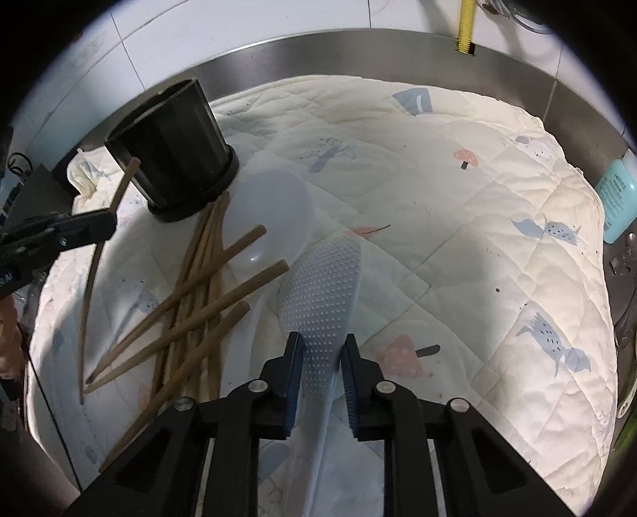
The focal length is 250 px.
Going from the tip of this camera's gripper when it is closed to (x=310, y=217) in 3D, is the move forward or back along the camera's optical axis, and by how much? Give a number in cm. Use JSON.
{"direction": "forward", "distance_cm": 3.3}

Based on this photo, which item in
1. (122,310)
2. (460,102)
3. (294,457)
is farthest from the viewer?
(460,102)

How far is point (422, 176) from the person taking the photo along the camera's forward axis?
18.7 centimetres

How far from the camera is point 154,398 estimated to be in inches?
4.89

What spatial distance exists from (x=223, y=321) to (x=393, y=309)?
10.1 centimetres

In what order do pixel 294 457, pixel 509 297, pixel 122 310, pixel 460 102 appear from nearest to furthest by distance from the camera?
pixel 294 457, pixel 509 297, pixel 122 310, pixel 460 102

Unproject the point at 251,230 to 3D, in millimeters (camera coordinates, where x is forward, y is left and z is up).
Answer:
(163, 48, 31)

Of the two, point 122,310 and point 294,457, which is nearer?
point 294,457

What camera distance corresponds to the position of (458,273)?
0.144 metres

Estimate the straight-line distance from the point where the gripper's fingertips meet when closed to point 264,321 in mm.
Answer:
41

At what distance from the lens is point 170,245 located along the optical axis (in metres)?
0.194

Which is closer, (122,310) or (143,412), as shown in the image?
(143,412)

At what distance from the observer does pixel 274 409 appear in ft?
0.229

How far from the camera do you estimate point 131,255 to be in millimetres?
199

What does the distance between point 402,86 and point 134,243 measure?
0.355 meters

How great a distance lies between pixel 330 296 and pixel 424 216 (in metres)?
0.104

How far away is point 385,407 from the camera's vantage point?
0.070 metres

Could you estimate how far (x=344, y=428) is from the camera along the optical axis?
0.369 ft

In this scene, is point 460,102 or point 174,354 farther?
point 460,102

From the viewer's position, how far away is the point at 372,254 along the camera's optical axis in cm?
16.0

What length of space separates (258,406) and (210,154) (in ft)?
0.681

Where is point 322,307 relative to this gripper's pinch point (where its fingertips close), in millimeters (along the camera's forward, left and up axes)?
(-12, 0, 21)

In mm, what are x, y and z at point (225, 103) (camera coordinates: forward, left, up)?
(248, 126, 227)

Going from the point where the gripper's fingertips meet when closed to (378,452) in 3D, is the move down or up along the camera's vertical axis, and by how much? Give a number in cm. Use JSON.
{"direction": "down", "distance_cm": 5.9}

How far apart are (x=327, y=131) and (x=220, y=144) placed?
0.115 meters

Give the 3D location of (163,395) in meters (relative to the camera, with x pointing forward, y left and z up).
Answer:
(0.124, 0.105, -0.081)

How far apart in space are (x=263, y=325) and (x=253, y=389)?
0.248ft
